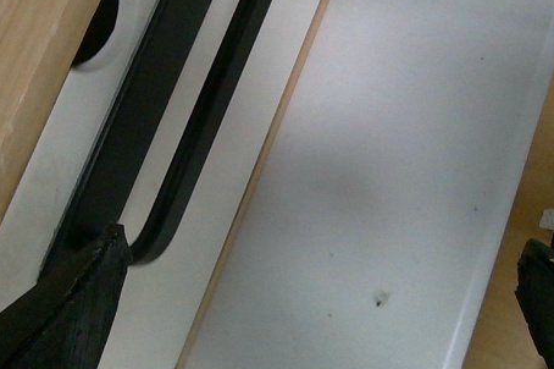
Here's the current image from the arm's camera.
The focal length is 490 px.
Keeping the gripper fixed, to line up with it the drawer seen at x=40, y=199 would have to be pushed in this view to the right.
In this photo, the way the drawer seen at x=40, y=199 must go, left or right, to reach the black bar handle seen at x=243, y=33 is right.
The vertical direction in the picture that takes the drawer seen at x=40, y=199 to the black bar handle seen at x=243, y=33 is up.
